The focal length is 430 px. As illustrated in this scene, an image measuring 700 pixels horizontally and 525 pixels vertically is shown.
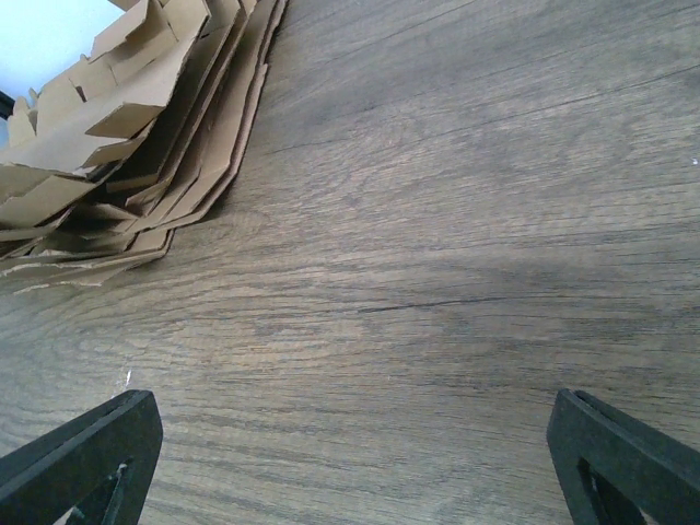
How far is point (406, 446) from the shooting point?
7.42 inches

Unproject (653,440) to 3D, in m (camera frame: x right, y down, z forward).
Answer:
(0.049, 0.029, 0.068)

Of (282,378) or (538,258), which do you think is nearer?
(538,258)

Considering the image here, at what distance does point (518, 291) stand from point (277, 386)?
0.451 feet

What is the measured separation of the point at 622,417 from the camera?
0.251 feet

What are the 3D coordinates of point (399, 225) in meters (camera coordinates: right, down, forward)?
(0.030, -0.021, 0.246)

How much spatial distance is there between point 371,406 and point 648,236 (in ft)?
0.468

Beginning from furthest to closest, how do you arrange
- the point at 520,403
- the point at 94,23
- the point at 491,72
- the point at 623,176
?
the point at 94,23 > the point at 491,72 > the point at 623,176 > the point at 520,403

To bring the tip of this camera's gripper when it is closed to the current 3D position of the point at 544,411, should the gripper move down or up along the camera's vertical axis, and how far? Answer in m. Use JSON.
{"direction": "down", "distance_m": 0.025}

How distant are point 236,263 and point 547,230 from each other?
0.664ft

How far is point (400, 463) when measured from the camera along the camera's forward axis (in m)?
0.187

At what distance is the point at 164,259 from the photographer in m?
0.352

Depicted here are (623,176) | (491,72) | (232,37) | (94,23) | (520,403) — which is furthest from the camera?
(94,23)

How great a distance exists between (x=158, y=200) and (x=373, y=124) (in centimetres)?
19.4

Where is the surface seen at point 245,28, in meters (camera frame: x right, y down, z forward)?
(-0.103, -0.234, 0.425)

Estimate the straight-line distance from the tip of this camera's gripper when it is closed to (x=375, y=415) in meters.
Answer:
0.114

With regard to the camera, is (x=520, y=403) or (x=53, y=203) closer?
(x=520, y=403)

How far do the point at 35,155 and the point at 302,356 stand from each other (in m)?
0.441

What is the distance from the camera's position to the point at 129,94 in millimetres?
419

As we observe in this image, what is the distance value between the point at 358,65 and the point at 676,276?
0.268 m

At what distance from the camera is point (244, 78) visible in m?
0.402

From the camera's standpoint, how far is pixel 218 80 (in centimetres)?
38.2

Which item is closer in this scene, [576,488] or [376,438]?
[576,488]

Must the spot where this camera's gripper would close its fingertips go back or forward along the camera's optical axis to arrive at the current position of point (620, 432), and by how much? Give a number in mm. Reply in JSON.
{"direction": "back", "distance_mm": 24}

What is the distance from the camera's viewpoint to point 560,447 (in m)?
0.091

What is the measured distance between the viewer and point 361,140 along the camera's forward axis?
0.974 feet

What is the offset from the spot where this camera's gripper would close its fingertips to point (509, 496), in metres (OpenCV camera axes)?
(0.060, 0.055, 0.066)
